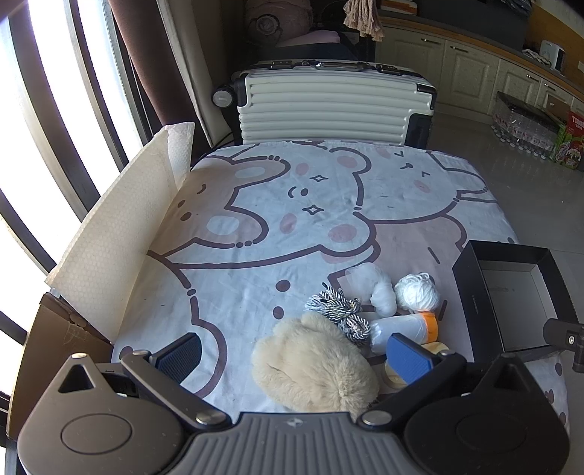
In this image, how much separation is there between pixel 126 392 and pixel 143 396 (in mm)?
18

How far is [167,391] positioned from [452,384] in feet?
0.339

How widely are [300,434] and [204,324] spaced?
0.276 metres

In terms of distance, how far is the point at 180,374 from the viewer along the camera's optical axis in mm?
94

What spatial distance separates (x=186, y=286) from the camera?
32.1 cm

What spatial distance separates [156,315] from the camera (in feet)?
0.958

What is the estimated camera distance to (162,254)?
364 millimetres

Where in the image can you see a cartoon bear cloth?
[256, 221]

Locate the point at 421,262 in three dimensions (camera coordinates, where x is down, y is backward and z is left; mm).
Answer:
(35, -312, -197)

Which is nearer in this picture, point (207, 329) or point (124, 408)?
point (124, 408)

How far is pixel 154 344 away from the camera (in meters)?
0.263

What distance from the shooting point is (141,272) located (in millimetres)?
341

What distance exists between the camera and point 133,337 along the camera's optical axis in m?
0.267

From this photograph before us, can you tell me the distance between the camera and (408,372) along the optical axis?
9.3cm

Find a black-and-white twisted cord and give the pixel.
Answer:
[339, 311]

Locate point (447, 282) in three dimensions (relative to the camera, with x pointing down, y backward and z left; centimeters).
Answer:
(6.3, -28.4, -23.2)

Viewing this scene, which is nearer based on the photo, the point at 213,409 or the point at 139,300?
the point at 213,409

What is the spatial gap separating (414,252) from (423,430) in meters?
0.328

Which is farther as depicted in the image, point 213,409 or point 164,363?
point 164,363
